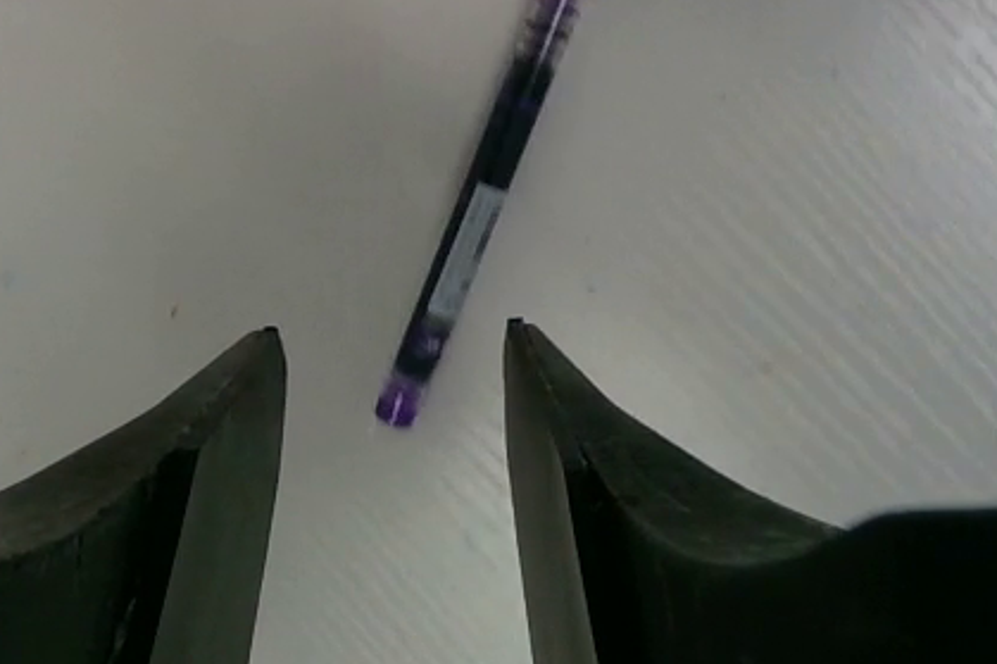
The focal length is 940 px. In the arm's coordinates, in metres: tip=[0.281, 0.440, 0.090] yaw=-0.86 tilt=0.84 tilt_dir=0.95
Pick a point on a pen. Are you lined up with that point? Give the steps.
Pen: at (550, 20)
Going straight down, the gripper lands at: (470, 294)
Offset right in the image ≈ 0.018 m
Offset up in the image ≈ 0.057 m
Image right, in the arm's axes = (cos(yaw), sin(yaw)) = (cos(-0.86), sin(-0.86)) = (0.652, -0.758)
Image up, in the arm's axes = (-sin(yaw), cos(yaw)) = (0.758, 0.652)
Move = offset right · image right + offset up · image up = 0.018 · (0.652, -0.758) + 0.057 · (0.758, 0.652) = (0.055, 0.024) m
Goal = tip + move = (0.281, 0.440) + (0.055, 0.024) = (0.336, 0.464) m
Length of the move = √(0.055² + 0.024²) = 0.060 m
Lined up (within 0.02 m)? 0.060 ≥ 0.02, so no
